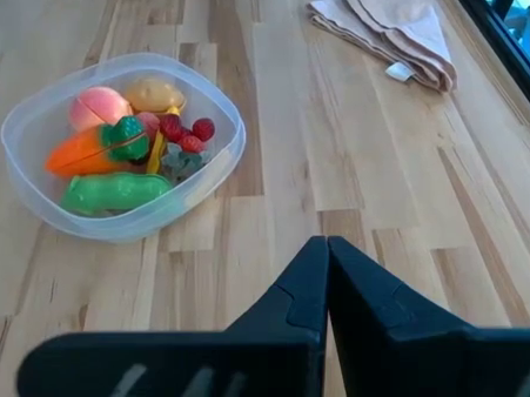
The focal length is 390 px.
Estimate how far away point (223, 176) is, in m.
0.309
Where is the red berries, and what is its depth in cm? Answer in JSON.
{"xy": [178, 129], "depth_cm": 31.9}
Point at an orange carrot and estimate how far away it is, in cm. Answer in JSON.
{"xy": [87, 152], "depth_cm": 29.2}
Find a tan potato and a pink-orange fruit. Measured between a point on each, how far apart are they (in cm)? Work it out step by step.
Tan potato: pixel (155, 94), depth ~ 34.1 cm
Pink-orange fruit: pixel (98, 107), depth ~ 31.3 cm
Difference across the image ~ 4.1 cm
Depth difference = 34.1 - 31.3 = 2.8 cm
Straight-line distance = sqrt(difference across the image**2 + depth difference**2) = sqrt(4.1**2 + 2.8**2) = 5.0 cm
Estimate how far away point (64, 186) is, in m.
0.321
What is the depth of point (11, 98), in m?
0.380
